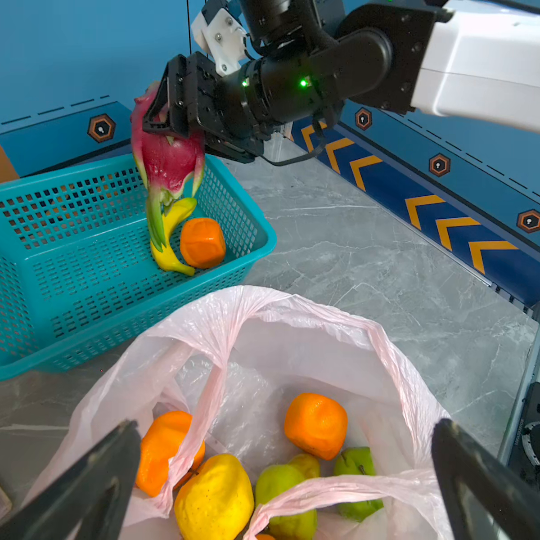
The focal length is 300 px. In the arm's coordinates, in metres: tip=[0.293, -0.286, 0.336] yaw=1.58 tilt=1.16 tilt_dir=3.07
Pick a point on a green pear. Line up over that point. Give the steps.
Green pear: pixel (353, 462)
Spot straight below the gripper: (236, 502)
Offset right in the picture ≈ 0.125 m
Offset up in the picture ≈ 0.033 m
Picture right, in the arm's axes = (cos(yaw), sin(yaw)) = (cos(1.58), sin(1.58)) = (-0.009, 1.000)
Picture up, in the arm's axes = (-sin(yaw), cos(yaw)) = (-1.000, -0.009)
Move = offset right × picture right + offset up × picture up = 0.125 × (-0.009, 1.000) + 0.033 × (-1.000, -0.009) = (-0.034, 0.125) m
Goal = tip + move = (0.293, -0.286) + (-0.034, 0.125) = (0.259, -0.161) m
Distance to move = √((-0.034)² + 0.125²) = 0.130 m
Lined up to begin with (within 0.02 m)? 0.130 ≥ 0.02, so no
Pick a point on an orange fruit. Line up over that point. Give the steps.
Orange fruit: pixel (317, 420)
Spot straight below the gripper: (236, 502)
Offset right in the picture ≈ 0.085 m
Offset up in the picture ≈ 0.069 m
Picture right, in the arm's axes = (cos(yaw), sin(yaw)) = (cos(1.58), sin(1.58)) = (-0.009, 1.000)
Picture up, in the arm's axes = (-sin(yaw), cos(yaw)) = (-1.000, -0.009)
Move = offset right × picture right + offset up × picture up = 0.085 × (-0.009, 1.000) + 0.069 × (-1.000, -0.009) = (-0.070, 0.084) m
Goal = tip + move = (0.293, -0.286) + (-0.070, 0.084) = (0.223, -0.202) m
Distance to move = √((-0.070)² + 0.084²) = 0.109 m
Lined up to begin with (within 0.02 m)? 0.109 ≥ 0.02, so no
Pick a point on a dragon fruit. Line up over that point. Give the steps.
Dragon fruit: pixel (170, 158)
Spot straight below the gripper: (236, 502)
Offset right in the picture ≈ -0.110 m
Offset up in the picture ≈ 0.288 m
Picture right, in the arm's axes = (cos(yaw), sin(yaw)) = (cos(1.58), sin(1.58)) = (-0.009, 1.000)
Picture up, in the arm's axes = (-sin(yaw), cos(yaw)) = (-1.000, -0.009)
Move = offset right × picture right + offset up × picture up = -0.110 × (-0.009, 1.000) + 0.288 × (-1.000, -0.009) = (-0.287, -0.113) m
Goal = tip + move = (0.293, -0.286) + (-0.287, -0.113) = (0.006, -0.399) m
Distance to move = √((-0.287)² + (-0.113)²) = 0.308 m
Lined up to begin with (within 0.02 m)? 0.308 ≥ 0.02, so no
